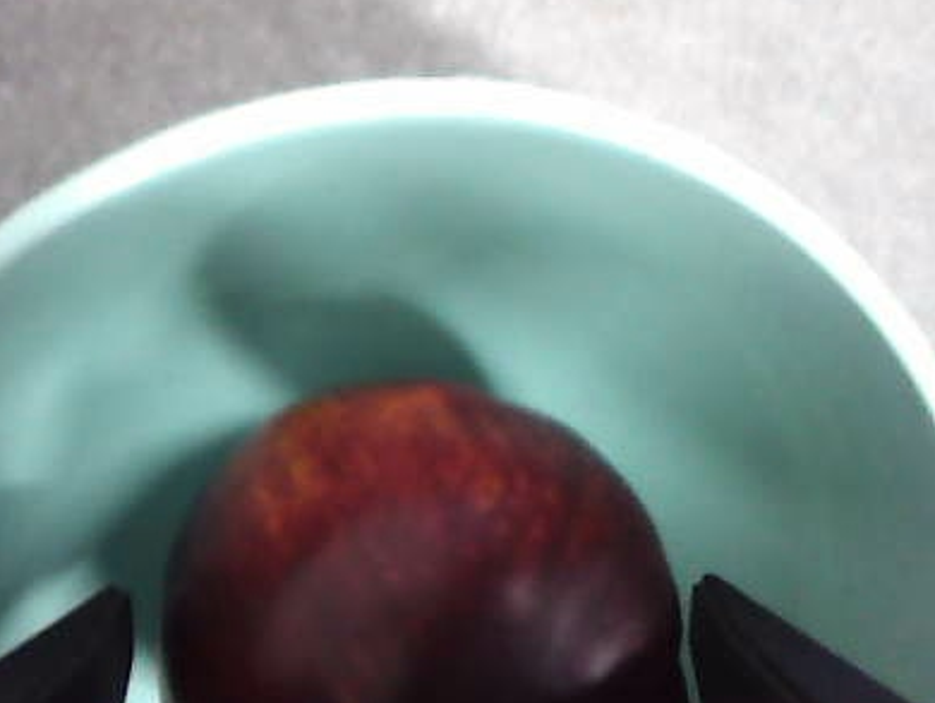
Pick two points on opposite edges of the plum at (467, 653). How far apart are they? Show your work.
True span ≈ 5.2 cm
Edge pixels: (166, 653), (677, 653)
Apparent span = 677 - 166 = 511 px
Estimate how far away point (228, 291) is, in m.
0.133
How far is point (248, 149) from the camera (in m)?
0.093
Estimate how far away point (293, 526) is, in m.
0.106
